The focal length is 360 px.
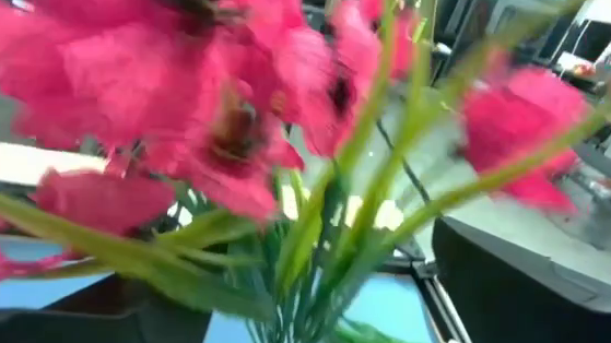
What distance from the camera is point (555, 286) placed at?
64mm

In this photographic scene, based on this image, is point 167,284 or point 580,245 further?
point 580,245

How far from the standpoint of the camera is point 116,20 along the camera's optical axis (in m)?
0.07

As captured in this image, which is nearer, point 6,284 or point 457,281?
point 457,281

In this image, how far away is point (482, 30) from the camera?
4.30 m

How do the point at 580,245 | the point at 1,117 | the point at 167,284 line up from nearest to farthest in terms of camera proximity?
the point at 167,284 < the point at 1,117 < the point at 580,245

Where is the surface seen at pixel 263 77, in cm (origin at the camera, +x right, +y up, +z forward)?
(-1.0, 2.2, 8.4)

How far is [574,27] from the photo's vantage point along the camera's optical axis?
3.17m

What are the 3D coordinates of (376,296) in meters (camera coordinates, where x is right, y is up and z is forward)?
(0.090, -0.158, 0.445)

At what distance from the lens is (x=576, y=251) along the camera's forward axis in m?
2.34

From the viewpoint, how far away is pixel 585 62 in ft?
10.23

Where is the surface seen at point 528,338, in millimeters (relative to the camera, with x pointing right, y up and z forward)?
(45, -33, 70)

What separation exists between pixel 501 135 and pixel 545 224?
9.935 feet

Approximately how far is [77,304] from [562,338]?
0.273 feet

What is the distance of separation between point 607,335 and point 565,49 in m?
4.12

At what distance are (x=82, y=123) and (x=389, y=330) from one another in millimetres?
409

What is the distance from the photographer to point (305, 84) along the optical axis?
0.287ft

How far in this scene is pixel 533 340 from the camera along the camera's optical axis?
0.224ft

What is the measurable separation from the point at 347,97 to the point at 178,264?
0.06 m

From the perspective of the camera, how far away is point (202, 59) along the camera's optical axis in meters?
0.08

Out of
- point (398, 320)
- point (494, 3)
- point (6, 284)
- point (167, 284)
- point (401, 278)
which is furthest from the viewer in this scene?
point (494, 3)

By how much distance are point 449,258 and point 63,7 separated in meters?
0.11

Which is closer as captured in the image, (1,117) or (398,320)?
(398,320)
